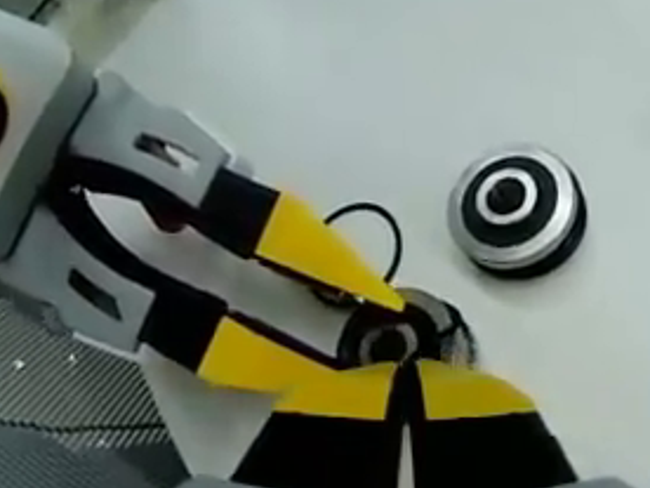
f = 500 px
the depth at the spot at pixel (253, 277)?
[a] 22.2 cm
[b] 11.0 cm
[a]
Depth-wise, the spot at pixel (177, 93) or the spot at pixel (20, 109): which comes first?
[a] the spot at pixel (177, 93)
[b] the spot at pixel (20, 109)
[b]
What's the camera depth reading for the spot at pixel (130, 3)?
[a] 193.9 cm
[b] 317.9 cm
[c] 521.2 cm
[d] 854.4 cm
[b]
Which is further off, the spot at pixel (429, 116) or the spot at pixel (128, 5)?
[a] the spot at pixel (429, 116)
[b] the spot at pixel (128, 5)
[b]
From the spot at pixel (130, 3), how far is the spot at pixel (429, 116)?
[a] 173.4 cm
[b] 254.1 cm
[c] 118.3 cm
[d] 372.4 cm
[d]
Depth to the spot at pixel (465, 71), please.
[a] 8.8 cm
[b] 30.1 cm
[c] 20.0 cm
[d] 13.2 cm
[c]
